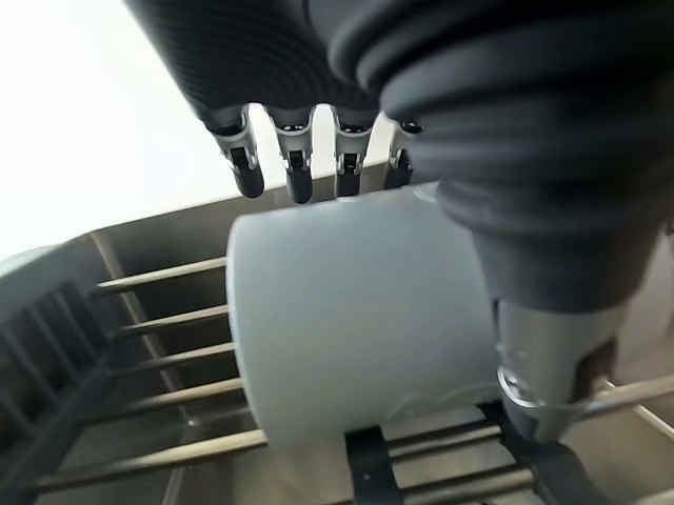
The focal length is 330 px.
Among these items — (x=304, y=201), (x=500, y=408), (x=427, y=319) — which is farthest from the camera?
(x=304, y=201)

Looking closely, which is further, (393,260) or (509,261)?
(393,260)

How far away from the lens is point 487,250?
0.068 metres

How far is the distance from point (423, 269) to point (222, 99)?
70 millimetres

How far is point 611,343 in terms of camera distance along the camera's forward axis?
7.1 cm

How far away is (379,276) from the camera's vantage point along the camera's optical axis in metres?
0.099

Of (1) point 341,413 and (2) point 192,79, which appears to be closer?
(2) point 192,79

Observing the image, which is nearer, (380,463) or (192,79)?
(192,79)

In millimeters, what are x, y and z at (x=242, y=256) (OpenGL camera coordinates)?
(-31, 4, -101)

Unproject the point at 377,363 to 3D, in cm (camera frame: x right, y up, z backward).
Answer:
(1.0, -2.7, -9.7)

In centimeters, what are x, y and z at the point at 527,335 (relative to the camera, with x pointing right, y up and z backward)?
(4.1, -1.4, -7.4)

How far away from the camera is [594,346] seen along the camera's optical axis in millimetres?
70

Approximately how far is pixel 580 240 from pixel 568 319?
1.9 centimetres

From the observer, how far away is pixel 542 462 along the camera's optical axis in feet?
0.376

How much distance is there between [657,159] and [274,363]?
92mm

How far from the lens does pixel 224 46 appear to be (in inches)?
2.47

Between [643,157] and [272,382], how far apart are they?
0.094m

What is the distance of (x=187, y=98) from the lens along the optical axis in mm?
81

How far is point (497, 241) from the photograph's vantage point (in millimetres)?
64

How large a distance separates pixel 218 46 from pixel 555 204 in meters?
0.067

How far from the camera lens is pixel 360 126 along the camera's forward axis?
122mm

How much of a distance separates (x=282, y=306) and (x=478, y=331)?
0.191 ft

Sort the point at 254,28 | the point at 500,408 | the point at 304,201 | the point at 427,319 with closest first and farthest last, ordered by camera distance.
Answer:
the point at 254,28
the point at 427,319
the point at 500,408
the point at 304,201
